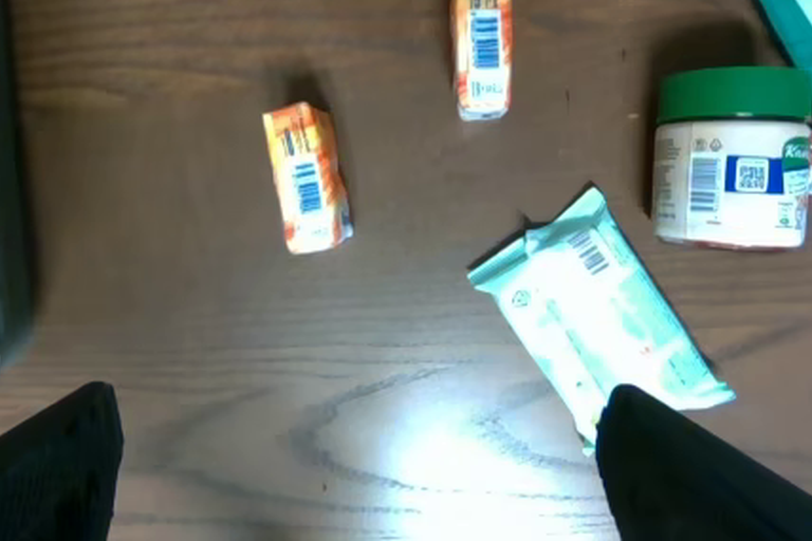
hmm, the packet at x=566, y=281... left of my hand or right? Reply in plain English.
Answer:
To bring the tool in line with the packet at x=566, y=281, nudge it right.
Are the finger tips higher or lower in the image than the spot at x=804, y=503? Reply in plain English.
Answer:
The finger tips are higher in the image.
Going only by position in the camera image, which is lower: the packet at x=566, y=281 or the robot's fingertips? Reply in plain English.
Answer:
The robot's fingertips are lower in the camera image.
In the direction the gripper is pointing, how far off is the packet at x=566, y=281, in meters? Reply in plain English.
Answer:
Looking down the gripper's axis, the fingertips are behind the packet at x=566, y=281 by 0.208 meters.
